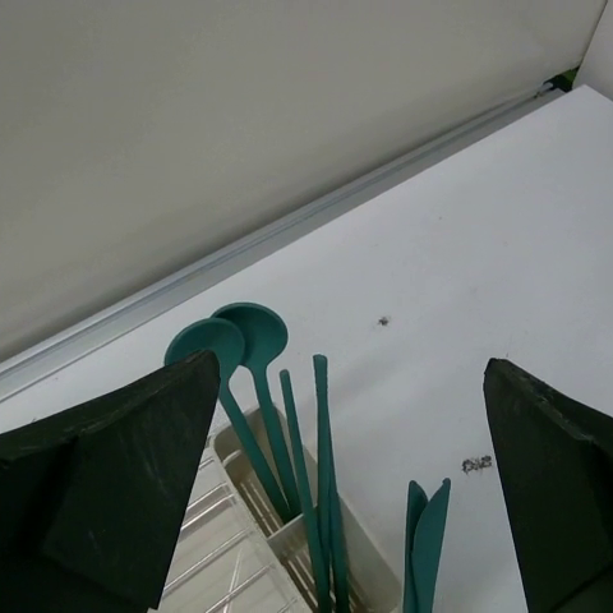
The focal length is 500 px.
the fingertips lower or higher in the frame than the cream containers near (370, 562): higher
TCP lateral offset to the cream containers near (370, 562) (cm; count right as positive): 0.7
